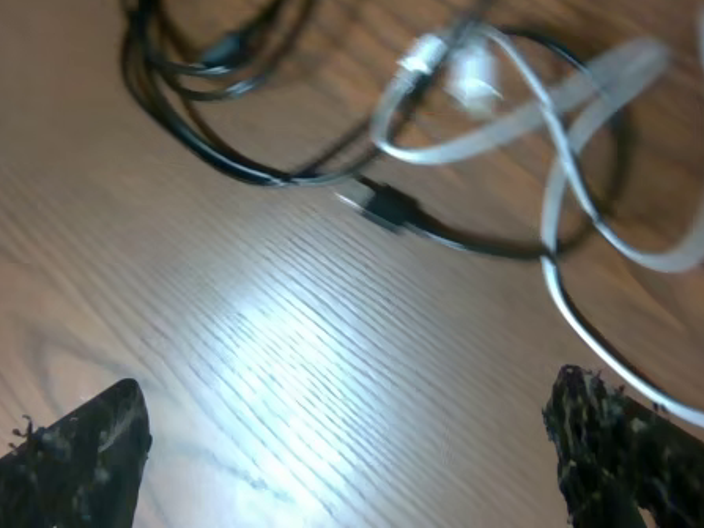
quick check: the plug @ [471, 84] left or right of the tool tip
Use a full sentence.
Relative to the end effector, the plug @ [471, 84] falls on the right.
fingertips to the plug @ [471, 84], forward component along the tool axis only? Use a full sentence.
For the fingertips to be even with the plug @ [471, 84], the arm must advance 0.158 metres.
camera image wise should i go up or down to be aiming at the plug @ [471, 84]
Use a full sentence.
Per the wrist feed, pointing the jaws at the plug @ [471, 84] needs a move up.
